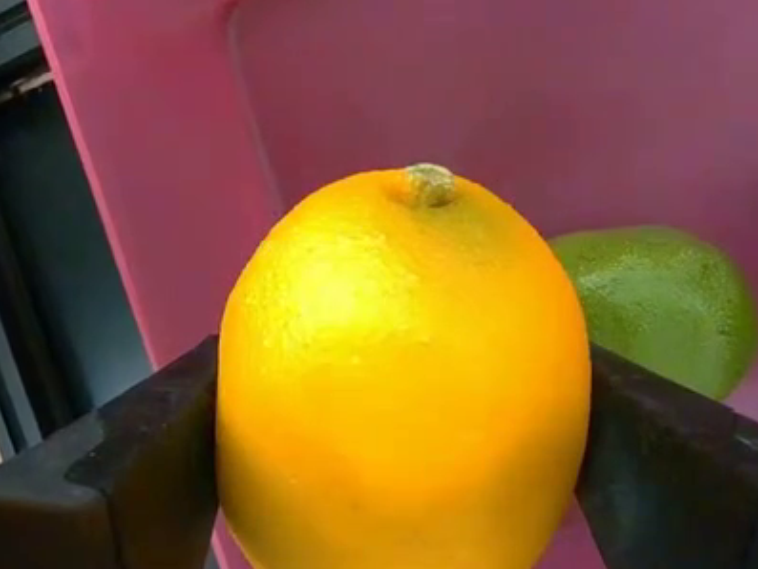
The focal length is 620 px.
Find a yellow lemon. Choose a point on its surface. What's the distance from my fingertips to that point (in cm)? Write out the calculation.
Where the fingertips would meet: at (395, 362), depth ≈ 11.0 cm
Yellow lemon: at (407, 382), depth ≈ 7.3 cm
Forward = object depth − fingertip depth = 7.3 − 11.0 = -3.7 cm
Right of the fingertips ≈ -0.2 cm
Down from the fingertips ≈ -0.4 cm
Straight-line distance = √(forward² + right² + down²) = √((-3.7)² + (-0.2)² + (-0.4)²) = 3.7 cm
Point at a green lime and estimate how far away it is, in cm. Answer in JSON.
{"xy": [665, 302], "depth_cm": 11.8}
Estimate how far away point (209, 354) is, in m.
0.096
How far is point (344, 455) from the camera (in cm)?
7.4
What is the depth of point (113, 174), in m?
0.122
